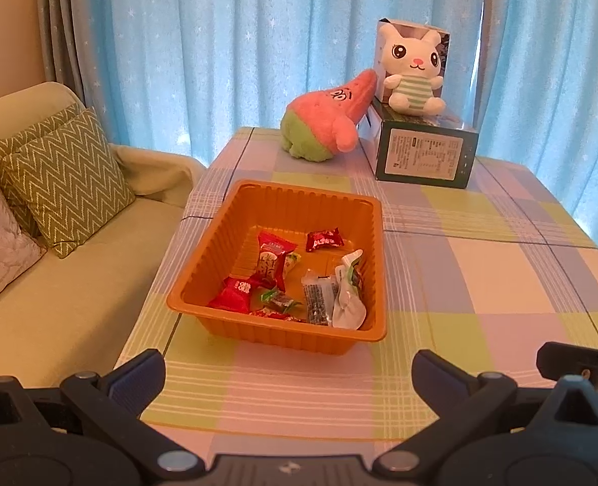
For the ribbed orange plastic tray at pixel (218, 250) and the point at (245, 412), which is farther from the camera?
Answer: The ribbed orange plastic tray at pixel (218, 250)
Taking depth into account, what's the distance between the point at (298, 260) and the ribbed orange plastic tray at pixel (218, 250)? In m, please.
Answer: 0.110 m
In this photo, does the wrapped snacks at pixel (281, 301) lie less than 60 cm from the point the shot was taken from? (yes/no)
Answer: Yes
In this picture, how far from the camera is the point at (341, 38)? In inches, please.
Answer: 37.8 in
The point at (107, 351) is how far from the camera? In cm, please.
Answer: 81.8 cm
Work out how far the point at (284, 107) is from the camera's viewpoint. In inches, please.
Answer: 42.5 in
